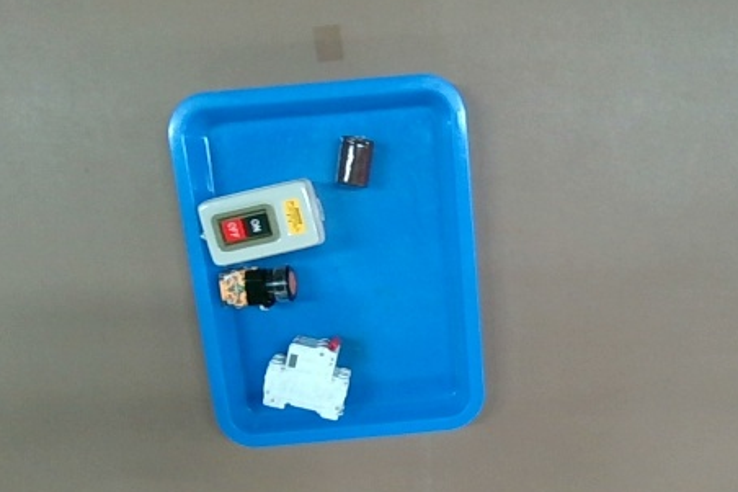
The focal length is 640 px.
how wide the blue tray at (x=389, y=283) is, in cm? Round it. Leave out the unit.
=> 26
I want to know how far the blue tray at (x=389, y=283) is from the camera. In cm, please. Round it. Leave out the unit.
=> 62
